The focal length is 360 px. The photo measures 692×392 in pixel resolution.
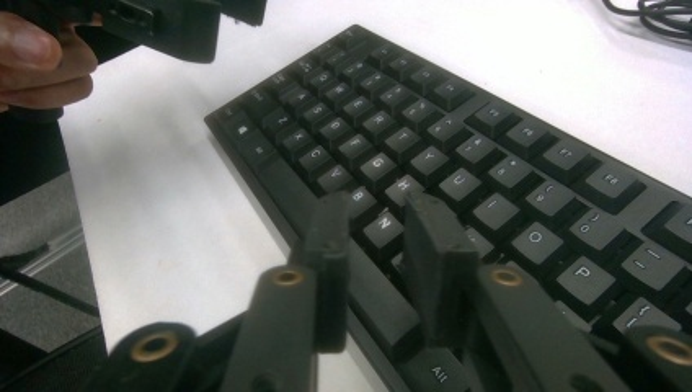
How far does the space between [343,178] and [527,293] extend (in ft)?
0.370

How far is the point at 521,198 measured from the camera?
14.3 centimetres

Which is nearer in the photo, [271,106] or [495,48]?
[271,106]

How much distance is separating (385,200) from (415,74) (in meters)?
0.084

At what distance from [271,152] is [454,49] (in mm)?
149

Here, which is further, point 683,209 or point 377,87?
point 377,87

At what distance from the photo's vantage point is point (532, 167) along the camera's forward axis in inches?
5.96

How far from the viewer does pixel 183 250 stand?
18.9 cm

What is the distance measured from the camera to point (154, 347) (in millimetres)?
55

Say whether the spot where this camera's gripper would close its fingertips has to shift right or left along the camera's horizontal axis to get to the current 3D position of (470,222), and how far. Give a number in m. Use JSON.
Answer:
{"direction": "right", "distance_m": 0.042}

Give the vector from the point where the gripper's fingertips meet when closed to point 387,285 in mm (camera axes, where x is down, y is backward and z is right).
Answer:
(27, -22, 7)

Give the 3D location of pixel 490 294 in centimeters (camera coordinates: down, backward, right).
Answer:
(1.8, -6.4, 2.6)

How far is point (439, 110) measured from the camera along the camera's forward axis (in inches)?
7.23

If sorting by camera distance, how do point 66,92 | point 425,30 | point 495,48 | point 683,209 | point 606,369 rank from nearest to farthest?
point 606,369 < point 683,209 < point 66,92 < point 495,48 < point 425,30

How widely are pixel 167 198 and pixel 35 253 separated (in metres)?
1.238

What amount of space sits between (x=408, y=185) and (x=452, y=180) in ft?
0.062

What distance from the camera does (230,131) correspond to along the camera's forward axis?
213 mm

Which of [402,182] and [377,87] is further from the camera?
[377,87]

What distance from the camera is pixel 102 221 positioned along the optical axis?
8.50 inches

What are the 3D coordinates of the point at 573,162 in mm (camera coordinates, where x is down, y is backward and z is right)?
(-14, -144, 93)

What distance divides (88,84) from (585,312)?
10.24 inches

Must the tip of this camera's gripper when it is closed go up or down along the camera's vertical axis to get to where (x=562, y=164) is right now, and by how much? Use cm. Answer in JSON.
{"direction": "up", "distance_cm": 2.0}

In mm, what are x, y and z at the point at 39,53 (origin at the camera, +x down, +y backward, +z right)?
(-56, -139, -120)

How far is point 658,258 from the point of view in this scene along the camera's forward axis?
0.380 ft

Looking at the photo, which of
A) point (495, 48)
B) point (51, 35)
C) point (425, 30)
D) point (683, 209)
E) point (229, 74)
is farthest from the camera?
point (229, 74)

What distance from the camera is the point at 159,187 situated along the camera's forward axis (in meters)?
0.223

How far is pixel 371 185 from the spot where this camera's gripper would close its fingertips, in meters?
0.054
